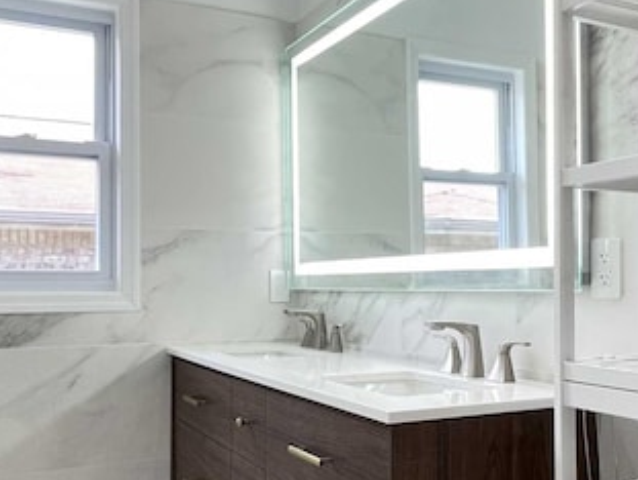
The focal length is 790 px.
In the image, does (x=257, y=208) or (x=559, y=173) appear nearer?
(x=559, y=173)

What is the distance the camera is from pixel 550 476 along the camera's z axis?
58.0 inches

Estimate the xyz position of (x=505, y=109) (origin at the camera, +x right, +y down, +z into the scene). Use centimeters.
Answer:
(44, -31, 186)

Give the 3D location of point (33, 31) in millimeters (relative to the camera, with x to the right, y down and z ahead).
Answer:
(-952, -697, 2782)

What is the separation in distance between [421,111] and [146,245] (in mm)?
1091

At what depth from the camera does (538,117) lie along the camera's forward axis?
174 centimetres

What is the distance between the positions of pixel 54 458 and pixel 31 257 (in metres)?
0.66

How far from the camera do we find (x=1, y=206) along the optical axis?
2685 millimetres

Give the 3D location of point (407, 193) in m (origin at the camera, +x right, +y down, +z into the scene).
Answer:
(0.26, -0.13, 2.26)

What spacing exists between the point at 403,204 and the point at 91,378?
1.19 metres

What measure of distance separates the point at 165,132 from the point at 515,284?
1470 millimetres

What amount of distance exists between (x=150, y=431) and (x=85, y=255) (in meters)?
0.64

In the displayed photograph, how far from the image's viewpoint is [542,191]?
1729 mm

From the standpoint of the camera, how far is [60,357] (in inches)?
103

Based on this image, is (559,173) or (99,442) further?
(99,442)

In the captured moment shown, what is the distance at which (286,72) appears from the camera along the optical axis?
300cm

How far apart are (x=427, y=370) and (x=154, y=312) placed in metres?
1.09

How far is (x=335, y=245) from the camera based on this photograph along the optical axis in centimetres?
263

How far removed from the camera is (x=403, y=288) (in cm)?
225

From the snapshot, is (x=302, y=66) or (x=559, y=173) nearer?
(x=559, y=173)

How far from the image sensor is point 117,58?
2.77 meters
